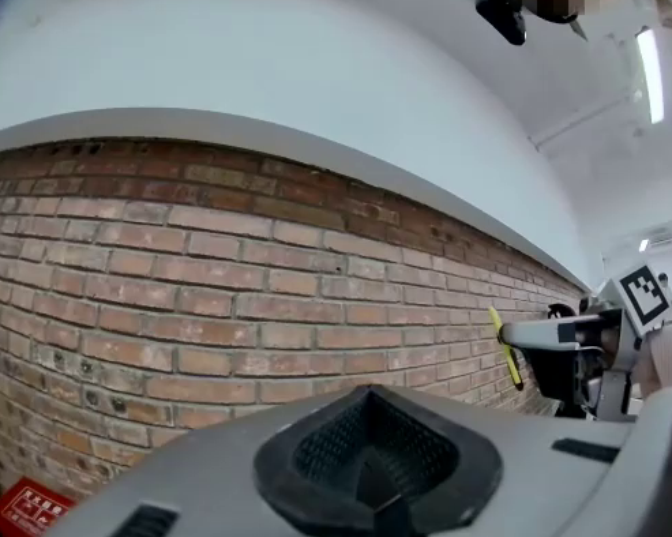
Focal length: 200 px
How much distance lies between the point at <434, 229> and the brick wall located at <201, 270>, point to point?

69.2 cm

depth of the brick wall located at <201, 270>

40.4 cm

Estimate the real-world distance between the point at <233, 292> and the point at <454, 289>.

66.0 cm

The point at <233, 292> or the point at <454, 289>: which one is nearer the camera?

the point at <233, 292>

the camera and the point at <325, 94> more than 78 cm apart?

no

